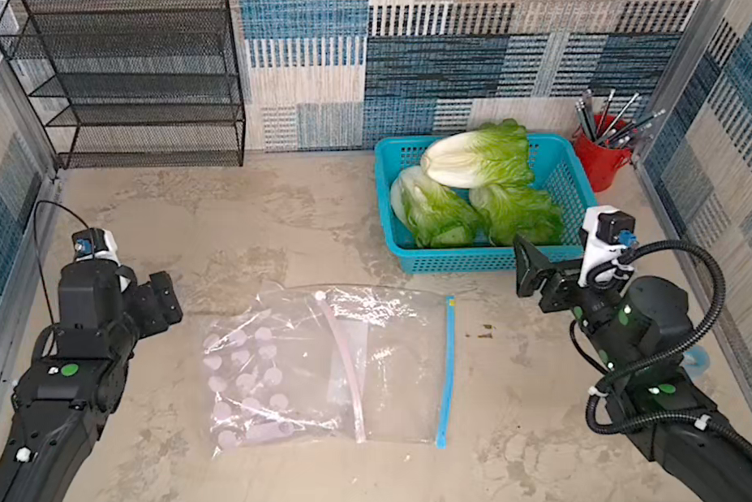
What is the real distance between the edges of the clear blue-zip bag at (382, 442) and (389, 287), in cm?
24.5
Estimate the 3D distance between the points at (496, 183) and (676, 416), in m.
0.513
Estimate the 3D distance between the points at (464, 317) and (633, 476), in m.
0.316
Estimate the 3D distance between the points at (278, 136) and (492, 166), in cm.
43.7
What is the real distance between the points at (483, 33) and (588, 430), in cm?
69.1
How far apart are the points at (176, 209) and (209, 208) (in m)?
0.063
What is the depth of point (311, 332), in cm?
96.7
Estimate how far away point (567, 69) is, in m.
1.130
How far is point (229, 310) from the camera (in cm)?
101.5
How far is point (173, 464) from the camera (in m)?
0.859
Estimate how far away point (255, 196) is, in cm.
117.5
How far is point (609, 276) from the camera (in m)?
0.695
